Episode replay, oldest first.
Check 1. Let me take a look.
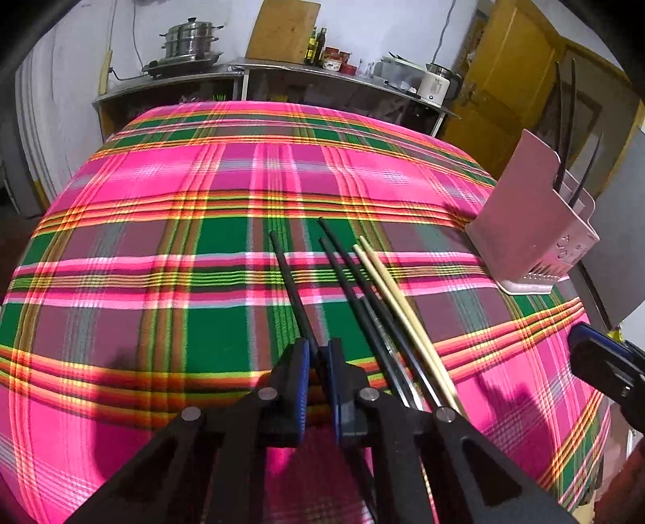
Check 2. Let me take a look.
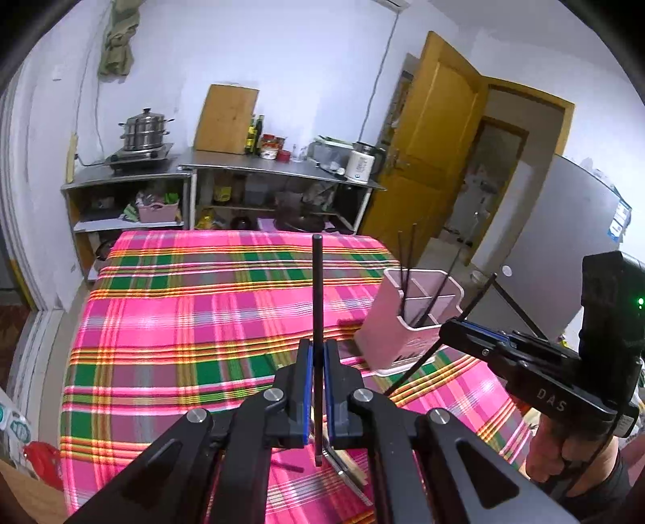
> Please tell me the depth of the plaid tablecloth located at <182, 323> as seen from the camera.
0.345m.
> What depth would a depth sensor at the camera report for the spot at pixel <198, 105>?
1.097m.
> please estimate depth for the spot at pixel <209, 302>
0.396m.
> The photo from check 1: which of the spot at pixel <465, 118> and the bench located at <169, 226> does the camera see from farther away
The spot at pixel <465, 118>.
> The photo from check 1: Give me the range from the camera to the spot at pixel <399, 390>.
0.123m.
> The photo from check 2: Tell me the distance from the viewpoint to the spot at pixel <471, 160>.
2.844m.
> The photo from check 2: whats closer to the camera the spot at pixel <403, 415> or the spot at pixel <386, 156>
The spot at pixel <403, 415>.
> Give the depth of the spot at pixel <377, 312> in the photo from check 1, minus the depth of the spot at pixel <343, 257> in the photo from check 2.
-0.501m.
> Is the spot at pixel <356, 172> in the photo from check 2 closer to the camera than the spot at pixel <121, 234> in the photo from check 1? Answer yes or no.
No.
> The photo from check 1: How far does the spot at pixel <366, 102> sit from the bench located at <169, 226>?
1.540m.
